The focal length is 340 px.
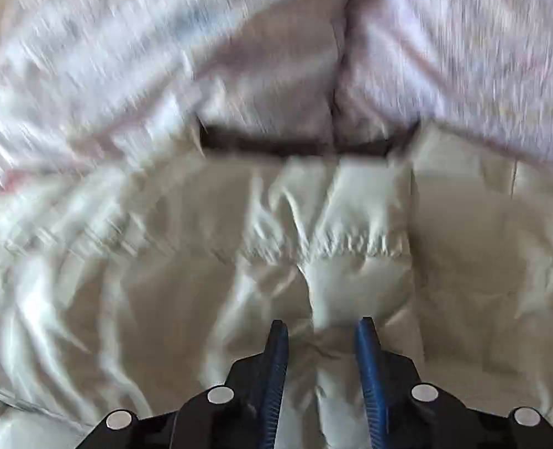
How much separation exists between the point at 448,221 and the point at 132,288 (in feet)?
0.55

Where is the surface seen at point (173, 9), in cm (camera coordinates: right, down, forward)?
(-11.5, -22.5, 29.4)

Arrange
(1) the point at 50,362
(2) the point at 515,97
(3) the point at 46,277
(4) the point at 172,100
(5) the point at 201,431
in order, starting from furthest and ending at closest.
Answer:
(4) the point at 172,100
(2) the point at 515,97
(3) the point at 46,277
(1) the point at 50,362
(5) the point at 201,431

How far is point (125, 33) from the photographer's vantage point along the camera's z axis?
0.32 metres

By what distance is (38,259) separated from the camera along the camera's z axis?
170 millimetres

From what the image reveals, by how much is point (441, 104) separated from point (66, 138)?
42.7cm

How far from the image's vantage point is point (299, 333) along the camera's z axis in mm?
123

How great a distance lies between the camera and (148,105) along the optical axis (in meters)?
0.33

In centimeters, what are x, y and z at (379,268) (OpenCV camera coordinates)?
(4.0, 1.7, 12.7)

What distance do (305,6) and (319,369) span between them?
301 mm

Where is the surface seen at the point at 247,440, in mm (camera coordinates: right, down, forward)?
(-8, 47, 64)

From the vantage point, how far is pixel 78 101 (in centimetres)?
36.5

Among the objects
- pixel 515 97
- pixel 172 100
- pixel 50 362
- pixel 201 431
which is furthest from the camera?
pixel 172 100

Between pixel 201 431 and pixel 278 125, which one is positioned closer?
pixel 201 431

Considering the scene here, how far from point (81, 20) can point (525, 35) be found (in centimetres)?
49.5

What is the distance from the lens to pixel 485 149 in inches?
9.61

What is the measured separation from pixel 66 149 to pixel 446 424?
47.2cm

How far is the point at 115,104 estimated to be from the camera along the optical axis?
34.0 cm

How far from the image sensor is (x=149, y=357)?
0.409ft

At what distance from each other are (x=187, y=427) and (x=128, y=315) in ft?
0.26

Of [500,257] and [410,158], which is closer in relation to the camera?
[500,257]

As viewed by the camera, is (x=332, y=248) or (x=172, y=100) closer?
(x=332, y=248)

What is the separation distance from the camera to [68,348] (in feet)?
0.42
